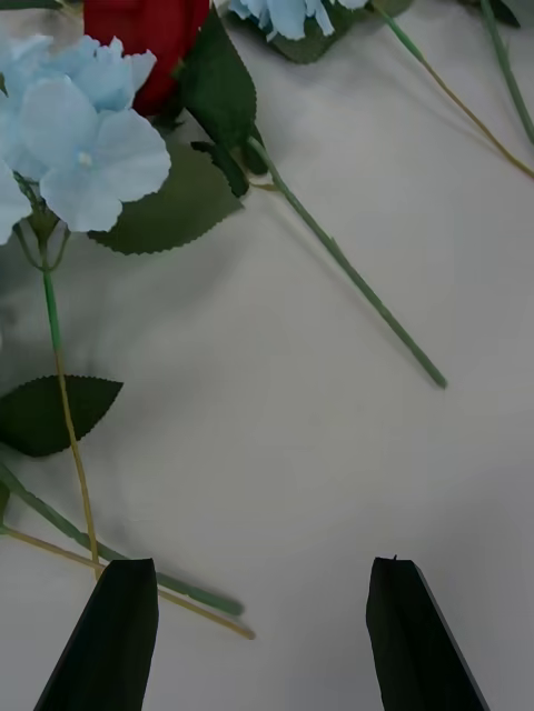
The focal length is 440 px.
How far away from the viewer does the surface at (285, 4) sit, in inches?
About 10.7 in from the camera.
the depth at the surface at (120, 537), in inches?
The depth is 9.3 in.
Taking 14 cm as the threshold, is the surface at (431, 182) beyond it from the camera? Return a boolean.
True
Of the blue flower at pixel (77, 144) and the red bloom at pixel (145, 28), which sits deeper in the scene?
That's the red bloom.
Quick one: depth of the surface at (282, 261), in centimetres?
The depth is 28.5 cm.
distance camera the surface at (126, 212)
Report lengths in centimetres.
I'd estimate 26.4 cm.
